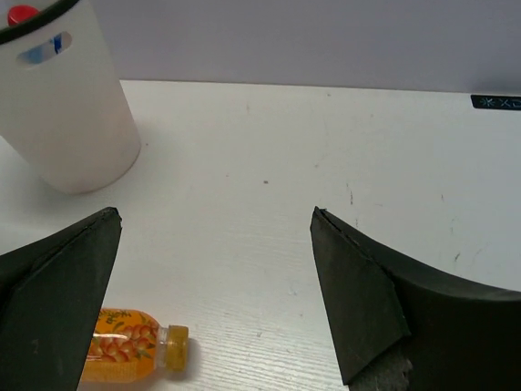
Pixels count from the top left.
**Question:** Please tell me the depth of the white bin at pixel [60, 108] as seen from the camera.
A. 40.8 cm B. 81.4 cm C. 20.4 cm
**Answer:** A

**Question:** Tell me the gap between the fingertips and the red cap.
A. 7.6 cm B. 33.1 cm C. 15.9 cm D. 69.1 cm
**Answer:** B

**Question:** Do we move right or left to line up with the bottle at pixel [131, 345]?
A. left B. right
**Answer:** A

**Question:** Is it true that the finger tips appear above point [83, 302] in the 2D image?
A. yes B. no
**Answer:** A

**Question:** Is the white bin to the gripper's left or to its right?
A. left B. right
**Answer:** A

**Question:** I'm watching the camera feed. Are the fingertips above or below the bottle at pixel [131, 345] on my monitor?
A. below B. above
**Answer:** B

